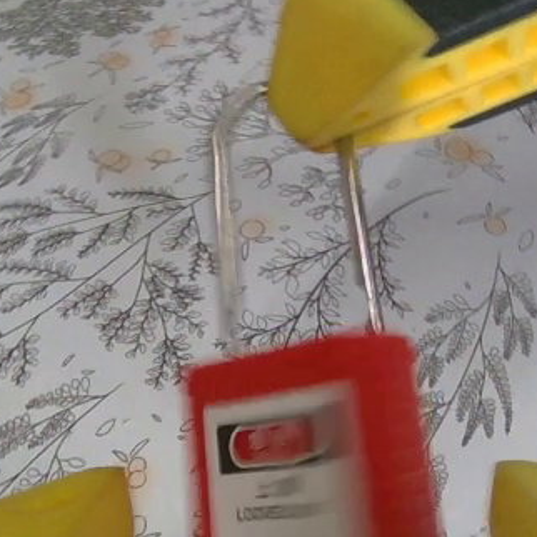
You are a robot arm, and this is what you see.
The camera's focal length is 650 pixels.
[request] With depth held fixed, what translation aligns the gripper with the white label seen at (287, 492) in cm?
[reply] 0.4 centimetres to the left and 0.1 centimetres up
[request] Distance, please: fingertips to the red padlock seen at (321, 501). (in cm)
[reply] 0.3 centimetres
